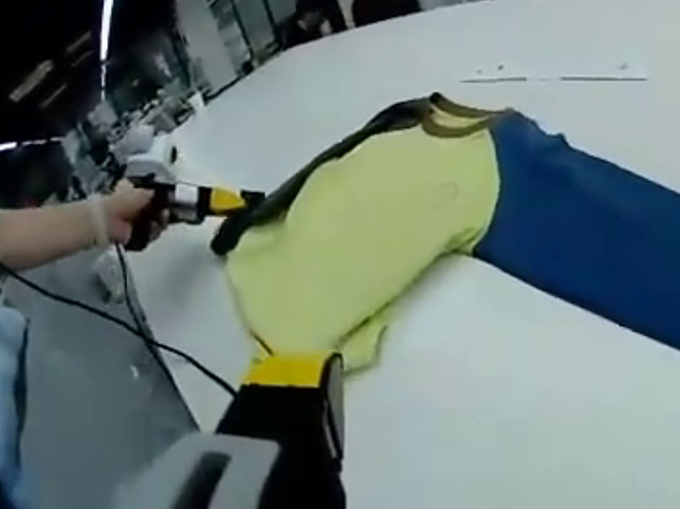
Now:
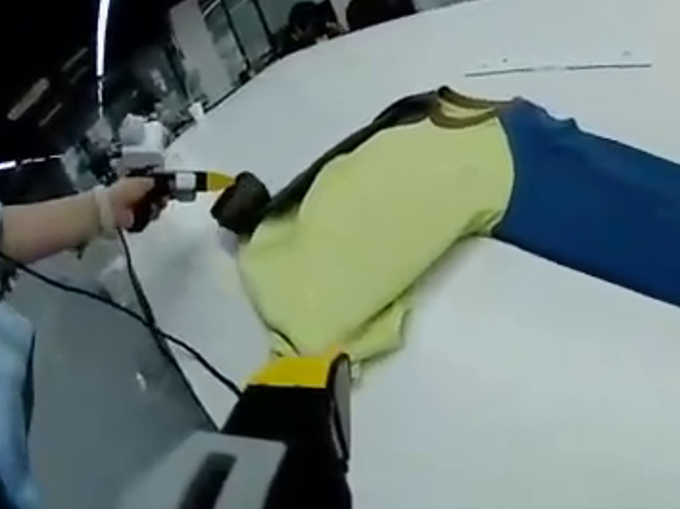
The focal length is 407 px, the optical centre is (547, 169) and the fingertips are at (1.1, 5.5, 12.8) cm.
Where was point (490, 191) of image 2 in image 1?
[473, 208]
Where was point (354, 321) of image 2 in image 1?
[333, 334]
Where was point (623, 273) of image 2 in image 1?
[602, 301]
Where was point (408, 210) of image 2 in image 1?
[392, 222]
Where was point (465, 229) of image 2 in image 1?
[447, 246]
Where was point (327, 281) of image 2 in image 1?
[310, 292]
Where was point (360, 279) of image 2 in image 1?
[342, 292]
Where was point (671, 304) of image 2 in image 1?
[648, 337]
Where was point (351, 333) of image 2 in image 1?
[331, 347]
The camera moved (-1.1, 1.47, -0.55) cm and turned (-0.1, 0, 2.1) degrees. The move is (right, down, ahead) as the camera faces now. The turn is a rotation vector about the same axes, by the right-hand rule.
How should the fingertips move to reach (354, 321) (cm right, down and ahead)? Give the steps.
Match in image 1: (333, 334)
Lens distortion: too large to triangulate
Estimated depth ≈ 23.2 cm
Right of the camera ≈ -12.6 cm
Down from the camera ≈ 10.0 cm
From the fingertips = (right, down, depth) − fingertips = (-12.6, 10.0, 23.2) − (1.1, 5.5, 12.8) = (-13.7, 4.5, 10.4) cm
Is that point where the fingertips would close? no
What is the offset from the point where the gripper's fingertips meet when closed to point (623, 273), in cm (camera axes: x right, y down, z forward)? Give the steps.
Match in image 1: (602, 301)
Lens distortion: too large to triangulate
Estimated depth ≈ 24.6 cm
Right of the camera ≈ 4.8 cm
Down from the camera ≈ 6.5 cm
From the fingertips = (right, down, depth) − fingertips = (4.8, 6.5, 24.6) − (1.1, 5.5, 12.8) = (3.7, 1.0, 11.8) cm
Is that point where the fingertips would close? no
